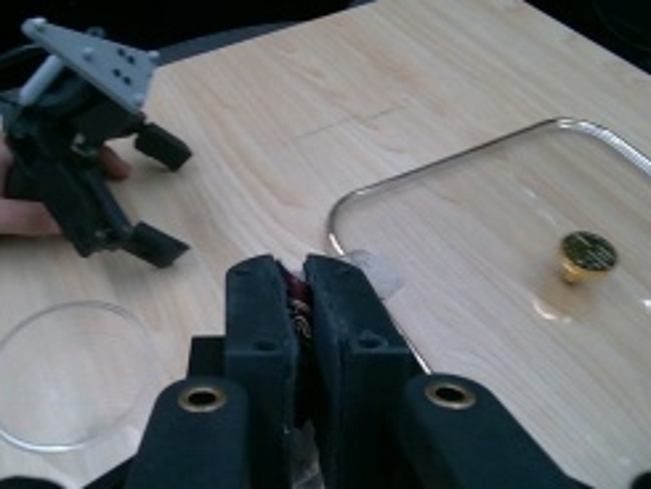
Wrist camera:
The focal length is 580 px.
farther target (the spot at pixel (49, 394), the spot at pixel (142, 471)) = the spot at pixel (49, 394)
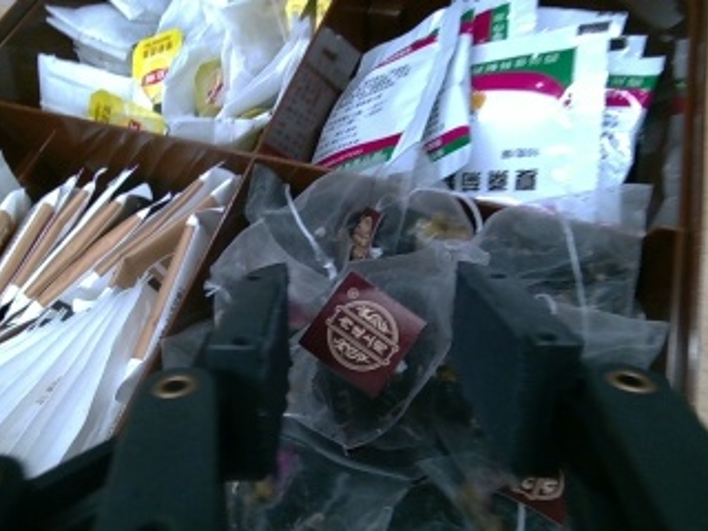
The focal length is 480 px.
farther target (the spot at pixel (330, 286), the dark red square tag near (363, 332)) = the spot at pixel (330, 286)
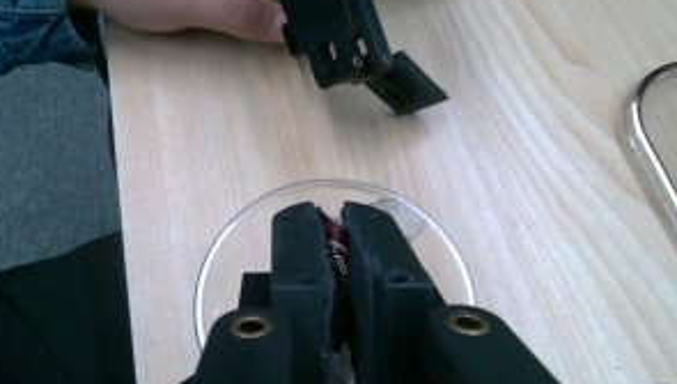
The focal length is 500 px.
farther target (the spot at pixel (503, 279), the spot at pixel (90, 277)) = the spot at pixel (90, 277)
